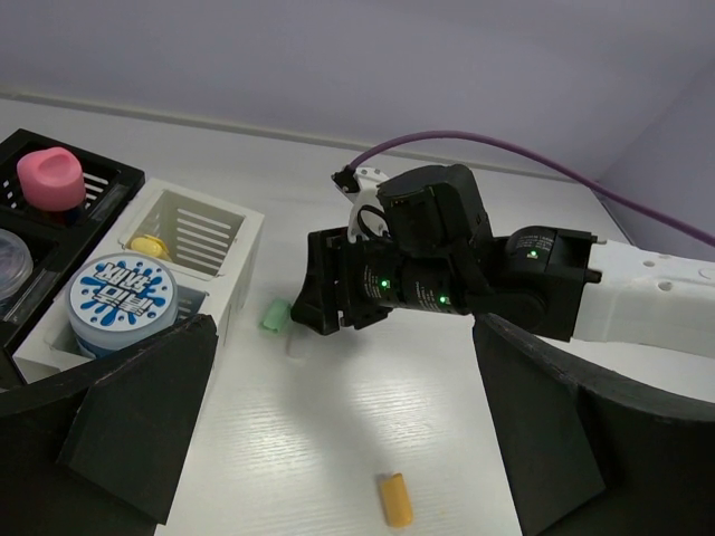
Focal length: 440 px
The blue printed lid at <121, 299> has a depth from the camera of 271 millimetres.
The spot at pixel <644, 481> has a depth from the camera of 62 millimetres.
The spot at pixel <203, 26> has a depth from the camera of 578 millimetres.
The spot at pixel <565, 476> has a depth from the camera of 85 millimetres.
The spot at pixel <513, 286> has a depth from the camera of 307 millimetres.
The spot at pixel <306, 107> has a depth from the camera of 706 millimetres.
